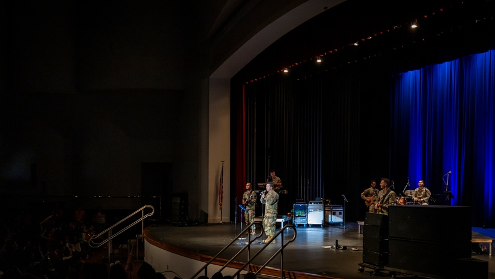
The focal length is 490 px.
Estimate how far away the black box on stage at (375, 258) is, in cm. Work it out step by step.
Edges: (362, 257), (388, 260)
Real size ≈ 37.1 cm
Apparent size = √((388 − 362)² + (260 − 257)²) = 26 px
Distance from the camera = focal length × real size ÷ apparent size = 490 × 37.1 ÷ 26 = 699.2 cm
